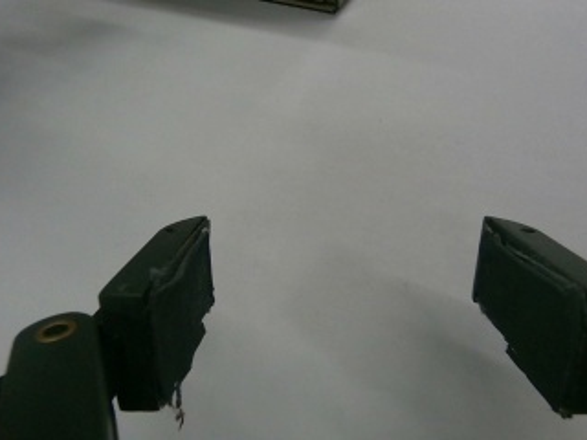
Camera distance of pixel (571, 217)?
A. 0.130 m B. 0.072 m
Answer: A
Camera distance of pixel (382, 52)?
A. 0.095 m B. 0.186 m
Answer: B
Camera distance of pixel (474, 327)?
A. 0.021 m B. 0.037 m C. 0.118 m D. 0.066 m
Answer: C
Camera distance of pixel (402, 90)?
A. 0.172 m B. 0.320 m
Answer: A
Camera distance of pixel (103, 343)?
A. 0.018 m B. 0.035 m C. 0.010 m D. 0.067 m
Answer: D
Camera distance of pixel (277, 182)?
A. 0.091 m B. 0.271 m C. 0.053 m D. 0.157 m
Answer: D
